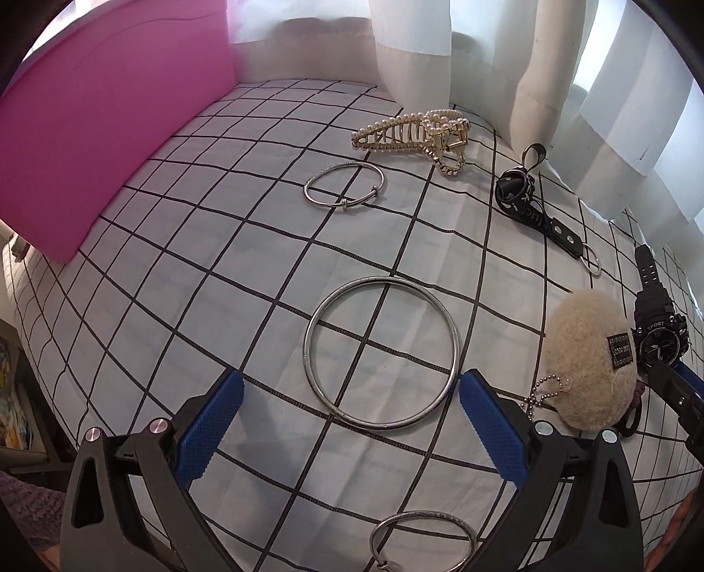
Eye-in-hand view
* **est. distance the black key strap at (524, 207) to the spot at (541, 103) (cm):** 9
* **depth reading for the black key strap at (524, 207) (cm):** 14
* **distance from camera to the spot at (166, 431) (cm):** 6
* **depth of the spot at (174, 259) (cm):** 14
